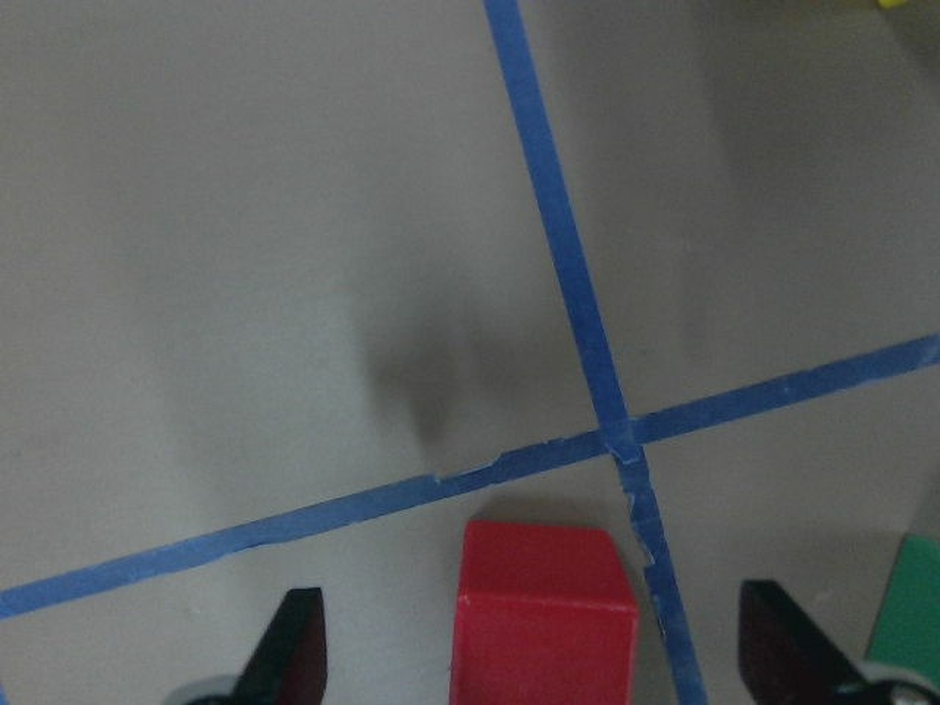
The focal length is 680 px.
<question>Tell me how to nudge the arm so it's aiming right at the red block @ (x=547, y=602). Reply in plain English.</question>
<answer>The alignment correction needed for the red block @ (x=547, y=602) in the gripper's own frame is 0.2 in right and 0.1 in down.</answer>
